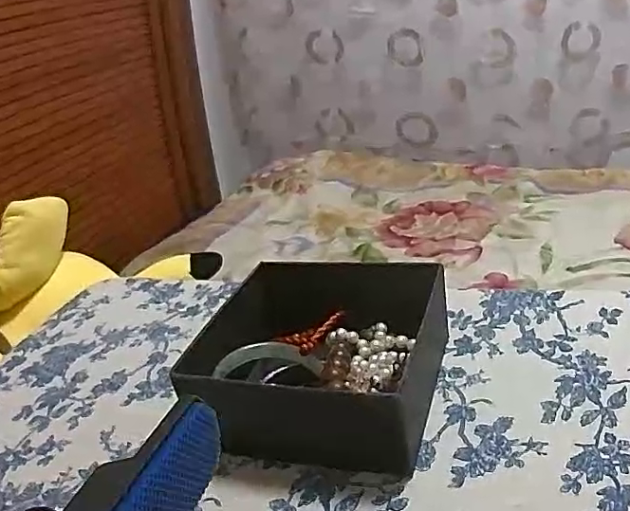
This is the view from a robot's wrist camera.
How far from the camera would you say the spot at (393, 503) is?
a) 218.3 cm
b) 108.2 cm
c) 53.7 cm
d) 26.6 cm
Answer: d
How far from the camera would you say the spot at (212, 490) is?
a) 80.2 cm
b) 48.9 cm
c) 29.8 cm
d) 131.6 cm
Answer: c
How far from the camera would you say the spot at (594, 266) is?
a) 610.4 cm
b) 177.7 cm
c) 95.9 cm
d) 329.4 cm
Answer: c
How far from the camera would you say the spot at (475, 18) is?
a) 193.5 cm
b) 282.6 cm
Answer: a
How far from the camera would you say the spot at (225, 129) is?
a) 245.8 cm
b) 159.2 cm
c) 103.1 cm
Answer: a
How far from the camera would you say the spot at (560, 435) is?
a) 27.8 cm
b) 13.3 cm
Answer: a
